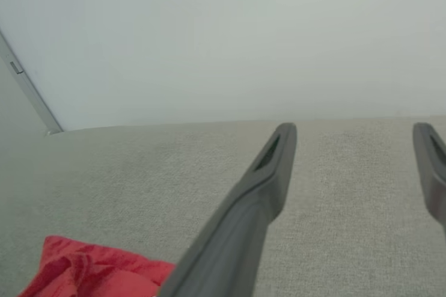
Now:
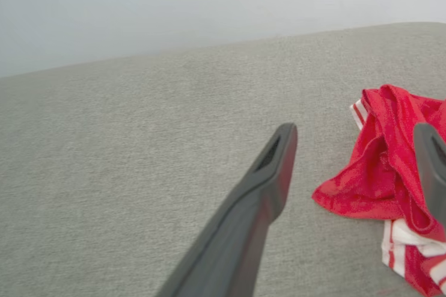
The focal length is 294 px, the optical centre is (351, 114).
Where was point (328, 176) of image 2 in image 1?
out of view
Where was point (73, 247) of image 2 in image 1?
[287, 276]
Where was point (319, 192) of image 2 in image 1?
out of view
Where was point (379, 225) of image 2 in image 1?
out of view
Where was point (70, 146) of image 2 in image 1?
hidden
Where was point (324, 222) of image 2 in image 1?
out of view
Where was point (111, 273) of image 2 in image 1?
out of view
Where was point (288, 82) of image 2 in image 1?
hidden
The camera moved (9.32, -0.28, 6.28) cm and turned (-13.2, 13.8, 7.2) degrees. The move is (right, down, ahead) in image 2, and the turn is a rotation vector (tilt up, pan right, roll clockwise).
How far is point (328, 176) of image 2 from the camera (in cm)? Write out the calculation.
Same point in image 1: out of view, so can't triangulate
Depth ~ 23.7 cm
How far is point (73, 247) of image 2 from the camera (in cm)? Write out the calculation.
Same point in image 1: (287, 276)
Lens distortion: too large to triangulate
Depth ~ 19.8 cm
